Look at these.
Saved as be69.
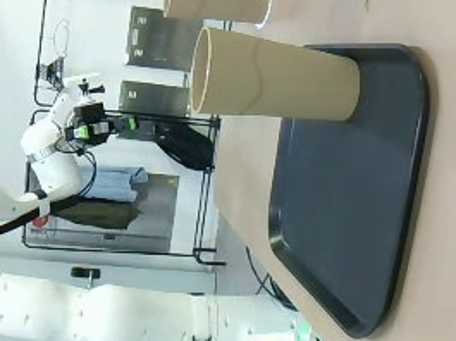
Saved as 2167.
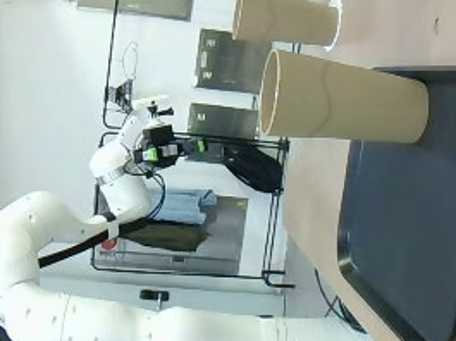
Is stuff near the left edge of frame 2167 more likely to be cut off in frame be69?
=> yes
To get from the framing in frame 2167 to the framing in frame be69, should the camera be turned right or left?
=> right
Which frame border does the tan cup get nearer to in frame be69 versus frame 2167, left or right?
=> left
